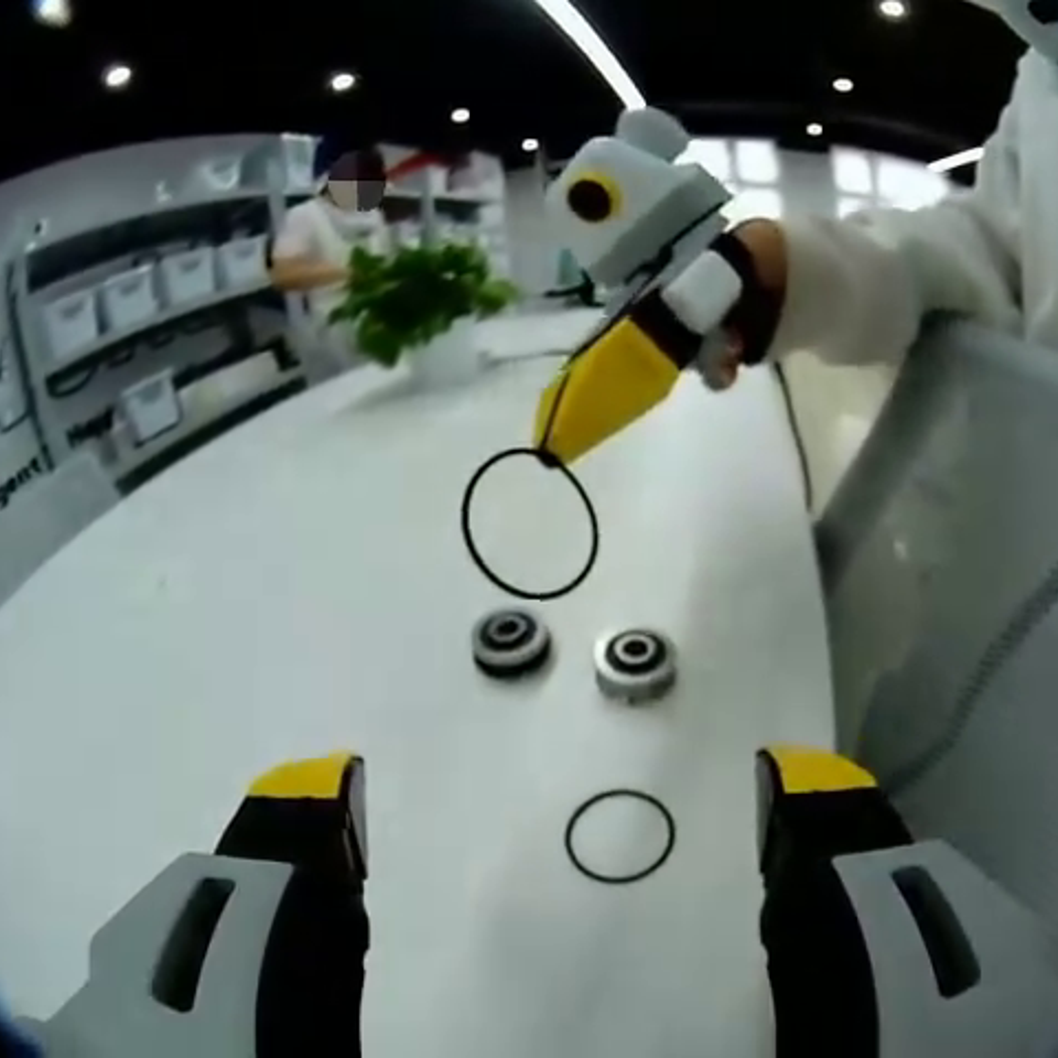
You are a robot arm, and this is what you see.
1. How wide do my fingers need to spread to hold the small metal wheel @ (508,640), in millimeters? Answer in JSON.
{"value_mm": 41}
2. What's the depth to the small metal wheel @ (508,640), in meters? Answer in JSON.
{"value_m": 0.240}
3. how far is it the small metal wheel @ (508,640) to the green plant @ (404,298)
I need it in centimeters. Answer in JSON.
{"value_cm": 71.4}
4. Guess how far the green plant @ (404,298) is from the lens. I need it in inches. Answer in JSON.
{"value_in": 28.1}
